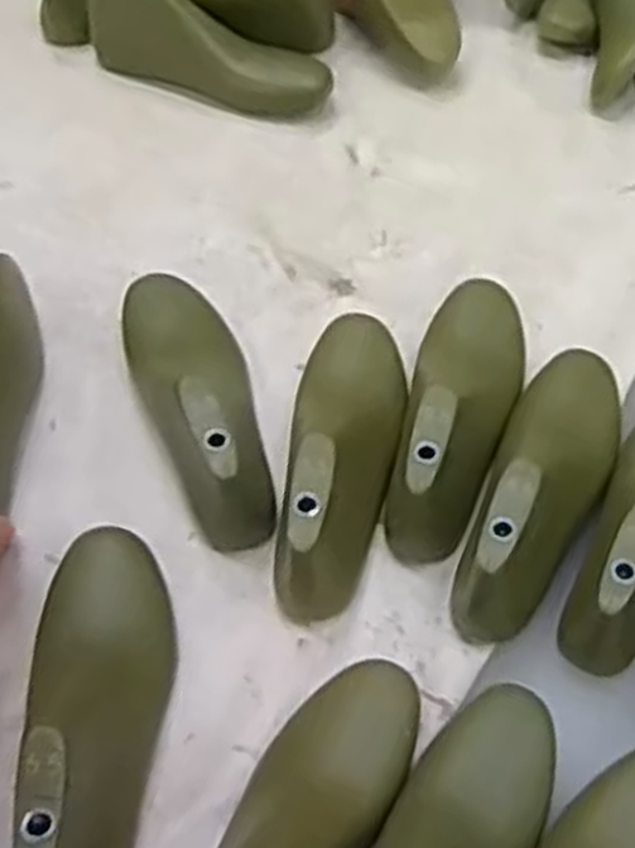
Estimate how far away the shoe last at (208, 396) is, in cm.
68.4
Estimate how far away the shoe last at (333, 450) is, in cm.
66.6
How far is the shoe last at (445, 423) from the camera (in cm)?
68.8
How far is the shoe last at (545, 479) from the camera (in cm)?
65.7
